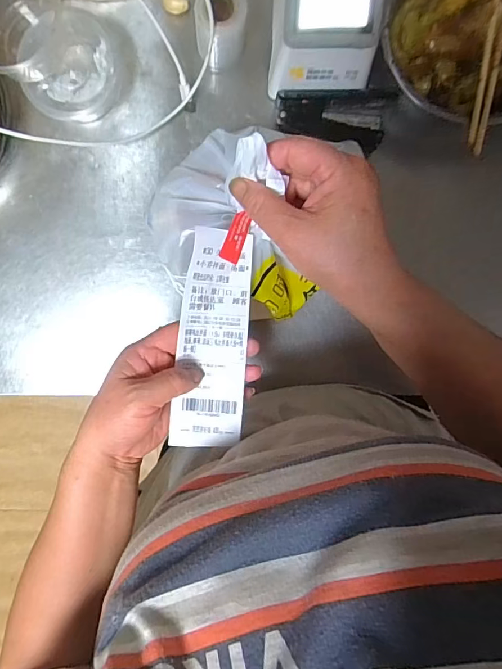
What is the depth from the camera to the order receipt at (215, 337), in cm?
34.0
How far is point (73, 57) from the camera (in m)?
0.441
